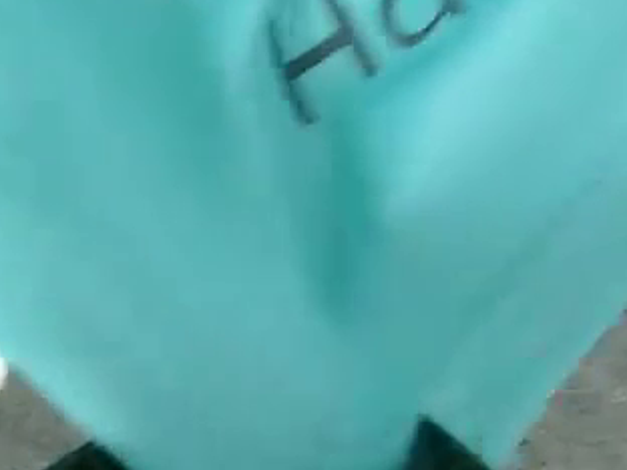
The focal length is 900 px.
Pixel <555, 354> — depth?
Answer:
approximately 16.1 cm
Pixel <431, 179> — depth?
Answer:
approximately 14.4 cm
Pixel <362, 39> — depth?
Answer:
approximately 14.7 cm
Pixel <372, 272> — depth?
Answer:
approximately 14.7 cm
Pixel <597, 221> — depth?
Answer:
approximately 15.2 cm
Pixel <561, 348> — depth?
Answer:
approximately 16.0 cm
